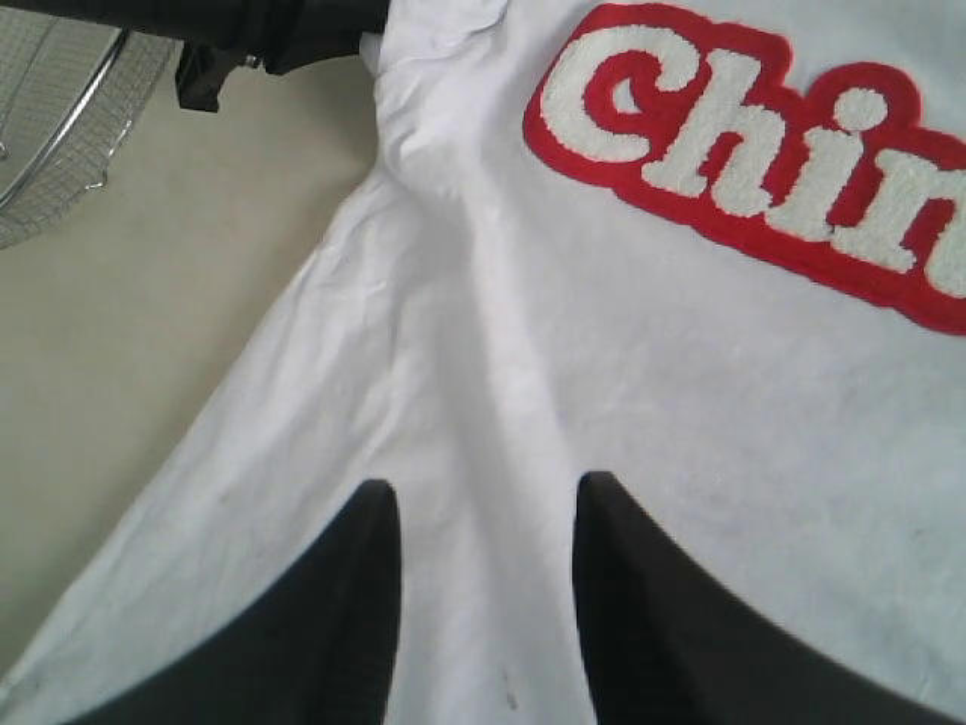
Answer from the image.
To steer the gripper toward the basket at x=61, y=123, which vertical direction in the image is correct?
up
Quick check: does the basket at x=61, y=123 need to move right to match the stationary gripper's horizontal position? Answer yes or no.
yes
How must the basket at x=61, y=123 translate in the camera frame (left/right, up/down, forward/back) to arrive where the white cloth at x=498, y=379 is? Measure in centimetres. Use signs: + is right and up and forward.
(23.7, -13.3, -11.0)
